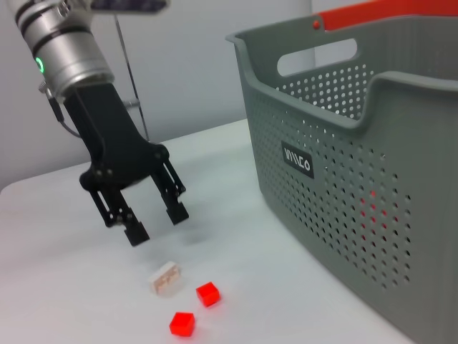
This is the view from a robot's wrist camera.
(1) Point to a white block, then give the depth in metres.
Solution: (164,278), 0.425 m
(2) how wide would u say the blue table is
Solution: blue table not found
